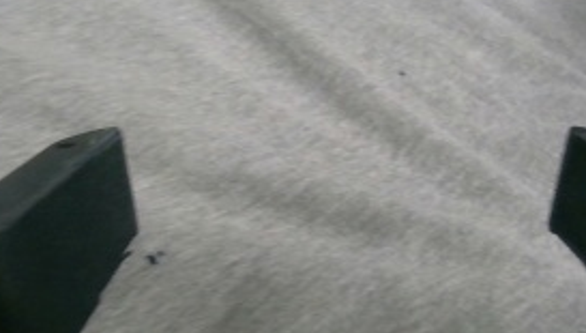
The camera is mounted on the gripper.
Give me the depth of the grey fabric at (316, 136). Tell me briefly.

Its depth is about 17.1 cm.

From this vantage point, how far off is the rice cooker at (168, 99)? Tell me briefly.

No rice cooker in view, so I can't say.

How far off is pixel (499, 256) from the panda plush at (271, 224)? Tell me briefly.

This photo doesn't show any panda plush.

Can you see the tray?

no

